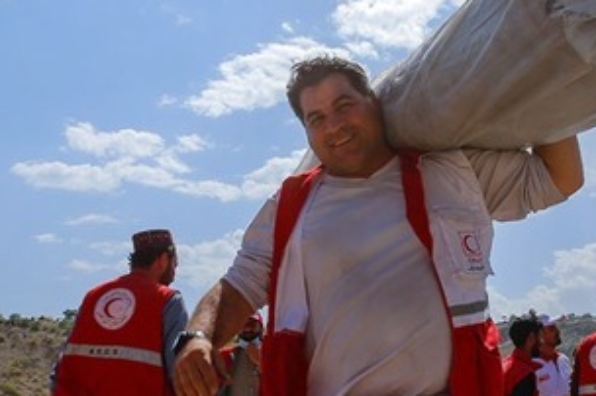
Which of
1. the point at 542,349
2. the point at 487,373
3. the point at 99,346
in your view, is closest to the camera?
the point at 487,373

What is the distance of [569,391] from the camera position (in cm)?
764

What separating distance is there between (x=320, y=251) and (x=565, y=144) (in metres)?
0.72

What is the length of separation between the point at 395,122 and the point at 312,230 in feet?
1.18

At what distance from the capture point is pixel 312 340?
9.25 feet

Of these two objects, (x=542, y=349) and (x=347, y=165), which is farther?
(x=542, y=349)

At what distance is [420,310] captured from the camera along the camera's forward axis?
2.68m

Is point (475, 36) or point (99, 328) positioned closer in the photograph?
point (475, 36)

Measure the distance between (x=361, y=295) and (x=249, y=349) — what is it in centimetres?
488

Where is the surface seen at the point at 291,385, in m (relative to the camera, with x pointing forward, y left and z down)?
(2.77, 0.02, 0.48)

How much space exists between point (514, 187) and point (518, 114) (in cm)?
33

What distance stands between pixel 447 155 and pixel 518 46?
1.36 ft

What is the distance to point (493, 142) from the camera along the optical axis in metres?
2.82

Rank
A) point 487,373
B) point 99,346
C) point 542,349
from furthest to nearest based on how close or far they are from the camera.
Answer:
point 542,349 > point 99,346 > point 487,373

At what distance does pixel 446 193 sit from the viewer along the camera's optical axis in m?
2.80

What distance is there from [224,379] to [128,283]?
8.48ft

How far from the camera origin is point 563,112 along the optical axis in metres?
2.66

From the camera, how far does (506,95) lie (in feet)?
8.61

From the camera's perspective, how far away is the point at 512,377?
728 centimetres

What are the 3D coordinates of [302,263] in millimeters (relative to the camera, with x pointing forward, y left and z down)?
(2854, -13, 174)

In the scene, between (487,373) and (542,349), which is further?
(542,349)

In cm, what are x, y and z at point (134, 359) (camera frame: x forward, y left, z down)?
(502, 76, 75)

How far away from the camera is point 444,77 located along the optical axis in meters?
2.73
